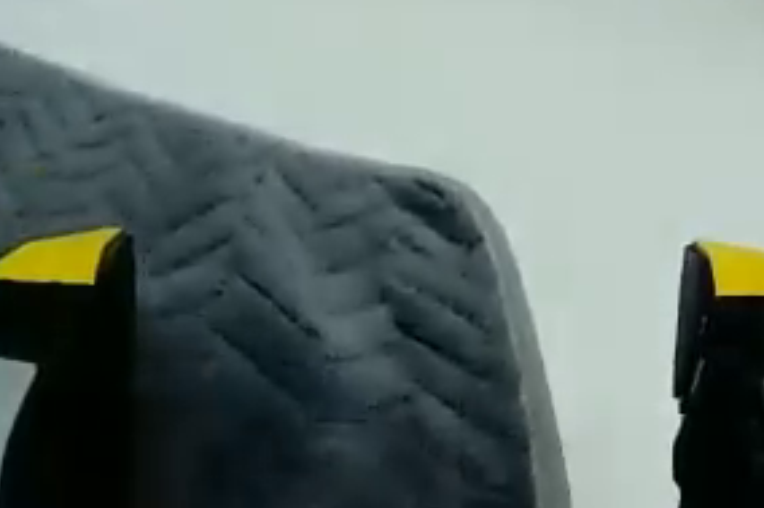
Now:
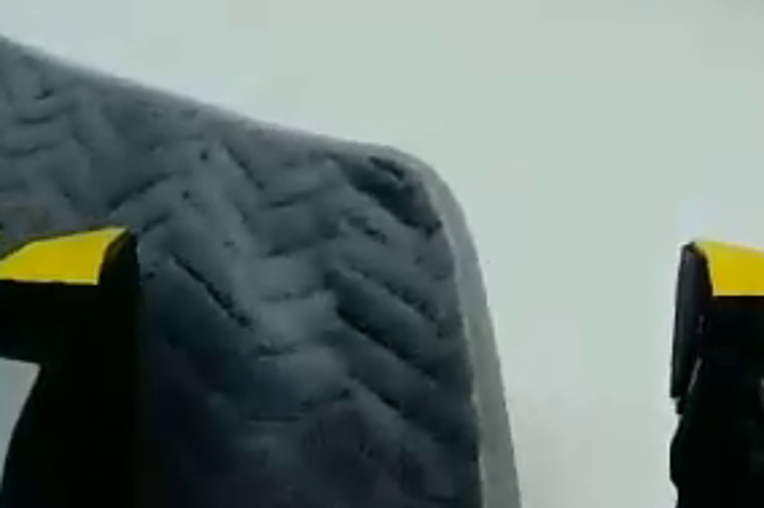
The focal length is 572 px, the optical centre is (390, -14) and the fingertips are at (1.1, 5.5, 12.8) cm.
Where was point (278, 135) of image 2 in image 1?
[325, 159]
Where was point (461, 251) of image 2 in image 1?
[502, 264]
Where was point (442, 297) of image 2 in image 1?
[488, 307]
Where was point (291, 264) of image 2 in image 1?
[349, 280]
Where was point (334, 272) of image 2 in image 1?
[389, 287]
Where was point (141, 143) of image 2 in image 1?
[197, 168]
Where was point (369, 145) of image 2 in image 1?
[410, 167]
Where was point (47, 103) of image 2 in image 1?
[100, 128]
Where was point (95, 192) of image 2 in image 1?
[154, 214]
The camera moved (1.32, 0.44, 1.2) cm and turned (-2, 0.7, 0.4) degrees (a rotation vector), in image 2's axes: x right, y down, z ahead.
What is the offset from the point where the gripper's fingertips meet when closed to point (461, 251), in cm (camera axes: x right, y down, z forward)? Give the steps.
Same point in image 1: (502, 264)
Lens distortion: too large to triangulate
Depth by eye ≈ 14.9 cm
Right of the camera ≈ 2.0 cm
Down from the camera ≈ 7.5 cm
Offset = (right, down, depth) - fingertips = (2.0, 7.5, 14.9) - (1.1, 5.5, 12.8) = (0.9, 2.0, 2.1) cm
Would closing now pinch that exact spot? no
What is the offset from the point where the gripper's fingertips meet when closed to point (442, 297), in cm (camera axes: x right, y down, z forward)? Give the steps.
Same point in image 1: (488, 307)
Lens distortion: too large to triangulate
Depth by eye ≈ 13.3 cm
Right of the camera ≈ 1.4 cm
Down from the camera ≈ 8.1 cm
Offset = (right, down, depth) - fingertips = (1.4, 8.1, 13.3) - (1.1, 5.5, 12.8) = (0.3, 2.6, 0.5) cm
Would closing now pinch that exact spot? no
